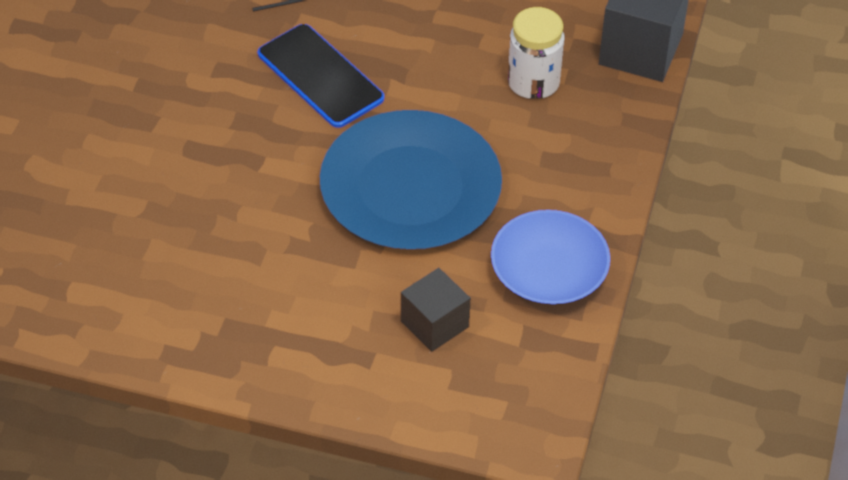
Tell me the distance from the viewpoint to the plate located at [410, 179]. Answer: ~2.31 m.
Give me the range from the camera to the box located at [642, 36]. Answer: ~2.36 m.
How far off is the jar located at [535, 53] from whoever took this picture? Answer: ~2.33 m.
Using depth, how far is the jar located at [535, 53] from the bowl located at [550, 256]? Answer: ~0.24 m.
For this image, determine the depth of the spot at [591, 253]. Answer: ~2.23 m.
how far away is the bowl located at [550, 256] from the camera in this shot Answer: ~2.24 m.
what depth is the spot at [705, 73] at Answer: ~3.53 m.
